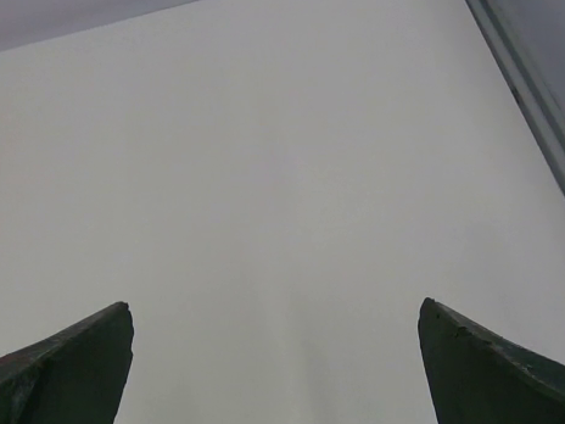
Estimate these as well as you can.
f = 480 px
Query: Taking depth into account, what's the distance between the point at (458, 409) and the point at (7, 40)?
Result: 77.3 centimeters
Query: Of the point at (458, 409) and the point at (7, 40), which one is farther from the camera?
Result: the point at (7, 40)
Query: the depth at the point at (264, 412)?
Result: 38.1 centimeters
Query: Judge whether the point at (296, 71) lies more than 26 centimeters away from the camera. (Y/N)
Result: Y
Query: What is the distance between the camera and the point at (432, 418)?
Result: 35.9 centimeters
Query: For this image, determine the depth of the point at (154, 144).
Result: 54.8 centimeters
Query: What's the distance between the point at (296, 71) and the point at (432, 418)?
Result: 40.0 centimeters
